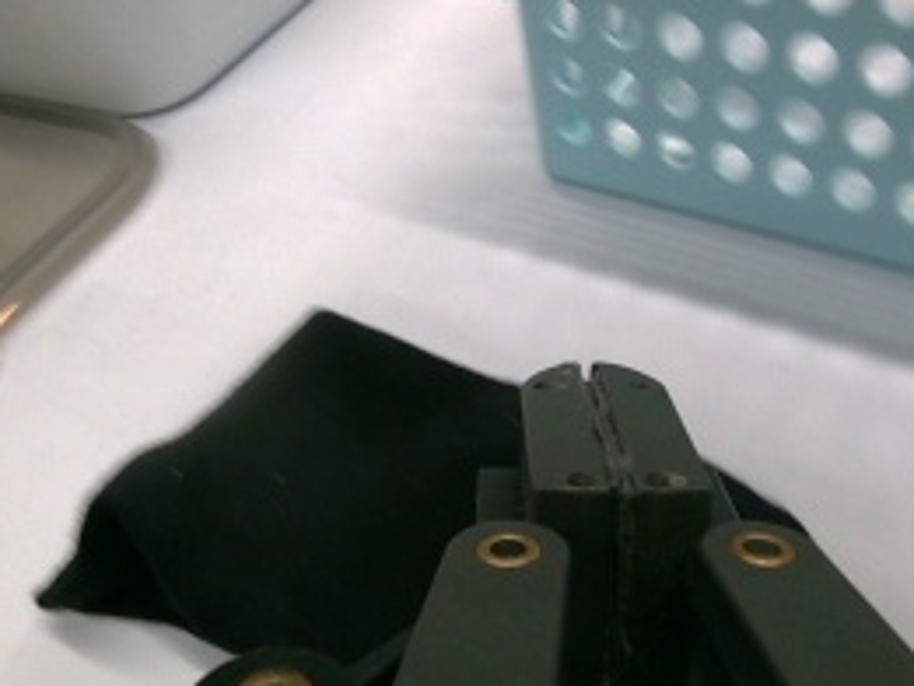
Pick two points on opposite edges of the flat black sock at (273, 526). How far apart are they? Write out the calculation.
True span ~ 8.1 cm
Edge pixels: (199, 639), (399, 339)
Span in pixels = sqrt((399 - 199)**2 + (639 - 339)**2) = 361 px
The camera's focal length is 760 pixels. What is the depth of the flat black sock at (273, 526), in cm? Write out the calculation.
Depth = focal length * true span / span in pixels = 760 * 8.1 / 361 = 17.1 cm
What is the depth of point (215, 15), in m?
0.274
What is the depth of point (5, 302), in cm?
21.9
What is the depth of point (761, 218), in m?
0.199
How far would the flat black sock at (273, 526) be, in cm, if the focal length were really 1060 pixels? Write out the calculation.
Depth = focal length * true span / span in pixels = 1060 * 8.1 / 361 = 23.8 cm
